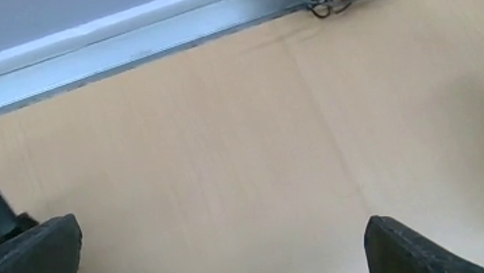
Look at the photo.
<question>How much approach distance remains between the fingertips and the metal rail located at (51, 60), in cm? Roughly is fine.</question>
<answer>Still 17 centimetres.</answer>
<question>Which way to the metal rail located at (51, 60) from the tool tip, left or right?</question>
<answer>Left!</answer>
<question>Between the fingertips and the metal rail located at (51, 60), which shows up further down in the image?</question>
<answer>In the image, the fingertips appear further down.</answer>
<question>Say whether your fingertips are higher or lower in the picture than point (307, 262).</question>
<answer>The fingertips are higher in the picture.</answer>
